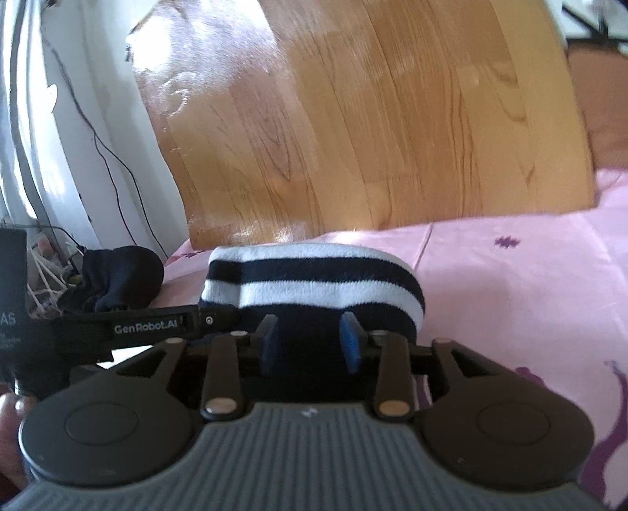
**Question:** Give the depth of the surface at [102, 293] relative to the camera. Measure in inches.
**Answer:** 14.6

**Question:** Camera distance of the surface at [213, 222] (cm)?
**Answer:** 58.9

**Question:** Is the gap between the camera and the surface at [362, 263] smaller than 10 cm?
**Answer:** no

